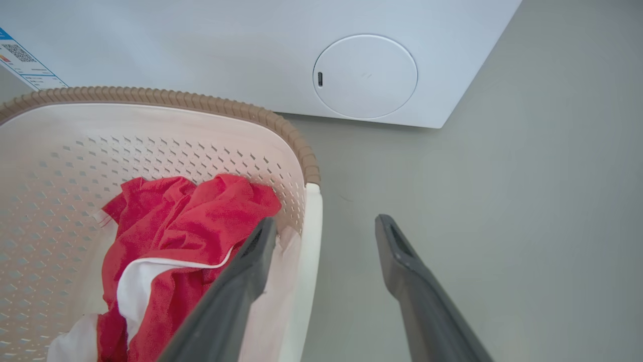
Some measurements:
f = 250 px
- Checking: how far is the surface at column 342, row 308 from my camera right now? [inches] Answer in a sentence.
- The range from the camera to the surface at column 342, row 308 is 10.3 in.
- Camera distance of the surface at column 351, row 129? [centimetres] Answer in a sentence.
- The z-distance from the camera to the surface at column 351, row 129 is 35.4 cm.
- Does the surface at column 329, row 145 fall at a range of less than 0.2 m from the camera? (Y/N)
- N
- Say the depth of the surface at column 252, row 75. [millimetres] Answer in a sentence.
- From where the picture was taken, the surface at column 252, row 75 is about 262 mm away.
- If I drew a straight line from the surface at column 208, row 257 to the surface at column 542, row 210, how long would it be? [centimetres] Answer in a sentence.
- Between the surface at column 208, row 257 and the surface at column 542, row 210, the distance is 36.8 cm.
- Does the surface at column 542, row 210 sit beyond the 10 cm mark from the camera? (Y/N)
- Y
